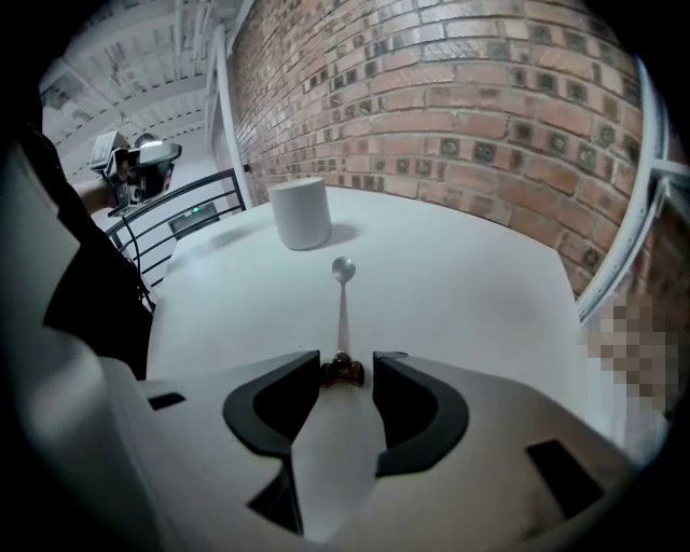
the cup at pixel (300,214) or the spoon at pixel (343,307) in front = the spoon
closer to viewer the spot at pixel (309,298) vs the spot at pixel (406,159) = the spot at pixel (309,298)
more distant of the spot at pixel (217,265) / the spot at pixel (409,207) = the spot at pixel (409,207)
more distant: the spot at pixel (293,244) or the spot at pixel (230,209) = the spot at pixel (230,209)
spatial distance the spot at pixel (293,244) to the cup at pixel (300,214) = 5.0 cm
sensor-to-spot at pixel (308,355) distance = 9.1 cm
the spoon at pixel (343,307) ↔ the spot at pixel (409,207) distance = 32.9 cm
